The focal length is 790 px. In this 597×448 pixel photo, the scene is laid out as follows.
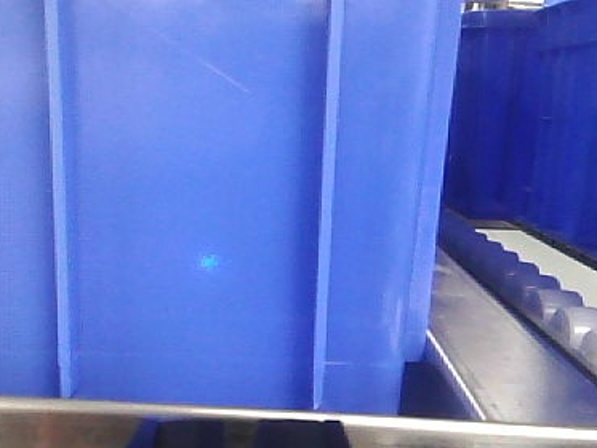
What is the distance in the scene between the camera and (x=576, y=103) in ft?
1.810

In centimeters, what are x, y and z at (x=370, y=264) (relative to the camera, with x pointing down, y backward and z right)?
(1.2, -22.5, 2.0)

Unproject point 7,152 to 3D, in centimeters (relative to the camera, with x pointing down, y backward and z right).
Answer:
(-1.9, -20.8, -7.9)

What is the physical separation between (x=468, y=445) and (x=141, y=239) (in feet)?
0.331

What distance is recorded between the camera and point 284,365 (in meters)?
0.230

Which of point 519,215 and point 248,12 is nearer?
point 248,12

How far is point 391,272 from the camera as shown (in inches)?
8.91

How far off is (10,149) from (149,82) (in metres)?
0.042

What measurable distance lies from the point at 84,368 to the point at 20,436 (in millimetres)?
35

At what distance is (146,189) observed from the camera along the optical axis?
0.214 meters

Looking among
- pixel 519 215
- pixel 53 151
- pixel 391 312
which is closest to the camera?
pixel 53 151

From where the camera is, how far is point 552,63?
1.927 ft

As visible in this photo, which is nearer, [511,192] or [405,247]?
[405,247]

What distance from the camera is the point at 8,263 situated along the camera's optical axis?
0.713 ft

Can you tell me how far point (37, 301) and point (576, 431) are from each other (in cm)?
14.9

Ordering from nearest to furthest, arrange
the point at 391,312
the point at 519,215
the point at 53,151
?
the point at 53,151
the point at 391,312
the point at 519,215

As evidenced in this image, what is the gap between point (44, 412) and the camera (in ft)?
0.621

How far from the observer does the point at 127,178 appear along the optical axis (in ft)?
0.697

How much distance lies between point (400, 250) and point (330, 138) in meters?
0.039

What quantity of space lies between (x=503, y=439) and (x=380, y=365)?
0.142 feet

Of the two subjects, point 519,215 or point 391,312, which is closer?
point 391,312

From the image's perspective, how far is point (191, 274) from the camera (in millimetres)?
221

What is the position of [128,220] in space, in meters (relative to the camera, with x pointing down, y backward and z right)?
(-0.001, -0.216, -0.047)
